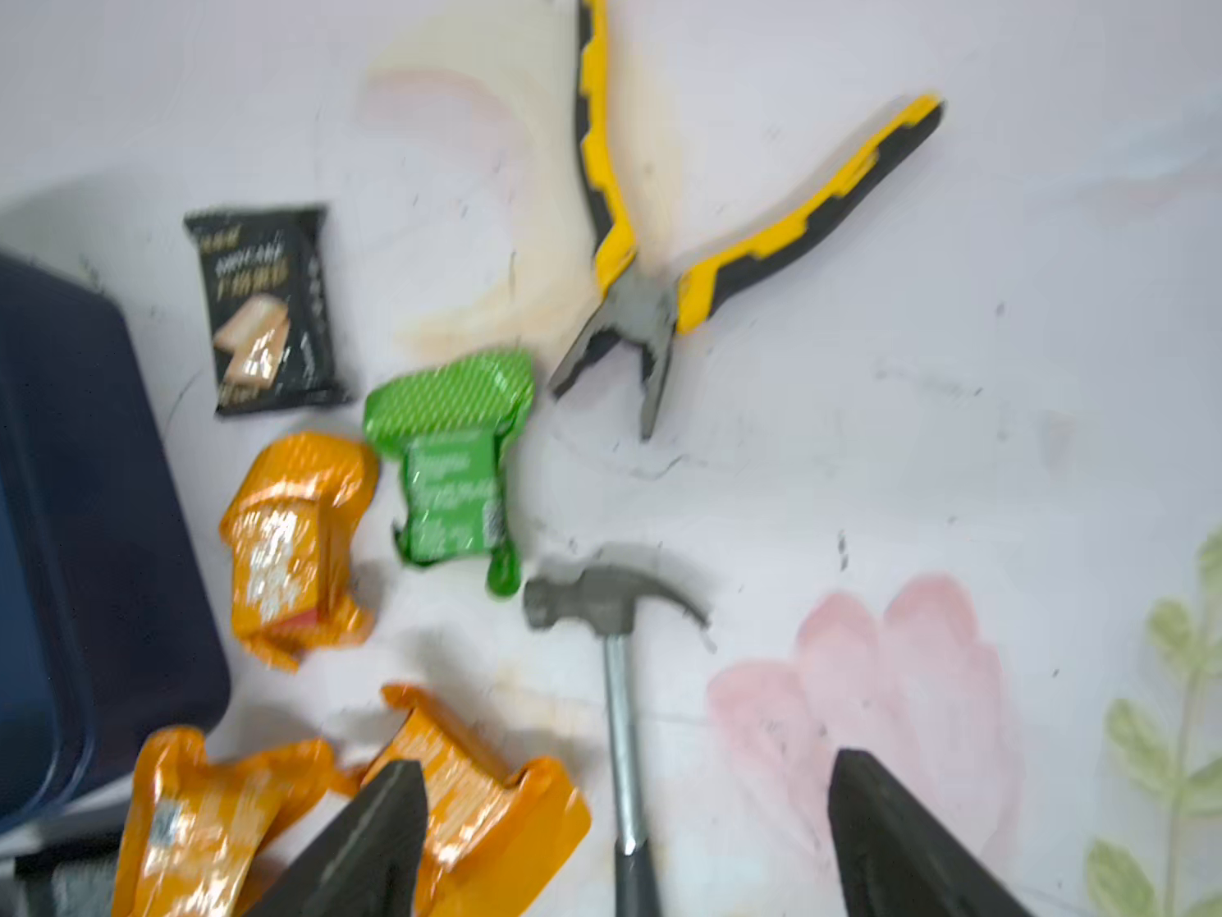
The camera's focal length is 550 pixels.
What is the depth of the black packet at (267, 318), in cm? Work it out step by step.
Real span ~ 7.7 cm
Opposite edges: (253, 209), (279, 408)
Span in the image = sqrt((279 - 253)**2 + (408 - 209)**2) = 201 px
Distance = focal length * real span / span in the image = 550 * 7.7 / 201 = 21.1 cm
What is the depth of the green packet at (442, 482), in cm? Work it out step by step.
Real span ~ 7.2 cm
Opposite edges: (437, 562), (451, 363)
Span in the image = sqrt((451 - 437)**2 + (562 - 363)**2) = 199 px
Distance = focal length * real span / span in the image = 550 * 7.2 / 199 = 19.9 cm
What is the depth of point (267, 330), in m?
0.21
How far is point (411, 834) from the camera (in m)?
0.09
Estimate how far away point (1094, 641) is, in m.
0.19
